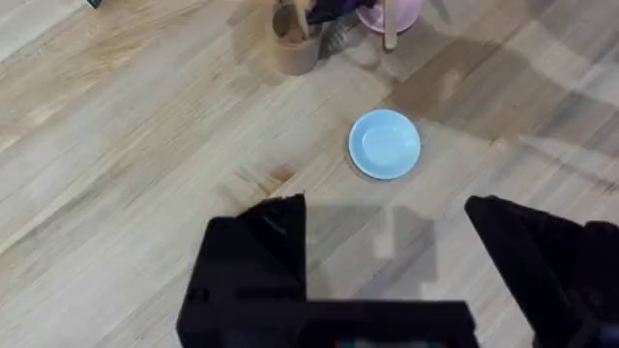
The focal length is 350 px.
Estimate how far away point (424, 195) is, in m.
0.390
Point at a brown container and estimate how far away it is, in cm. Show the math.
Pixel: (295, 52)
Endpoints: (267, 40), (319, 40)
Apparent span = 319 - 267 = 52 px
Real span ≈ 5.3 cm
Depth = focal length * real span / apparent span = 350 * 5.3 / 52 = 35.7 cm
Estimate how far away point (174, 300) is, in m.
0.365
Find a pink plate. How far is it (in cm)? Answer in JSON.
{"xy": [374, 22], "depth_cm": 41.6}
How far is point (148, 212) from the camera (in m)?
0.379
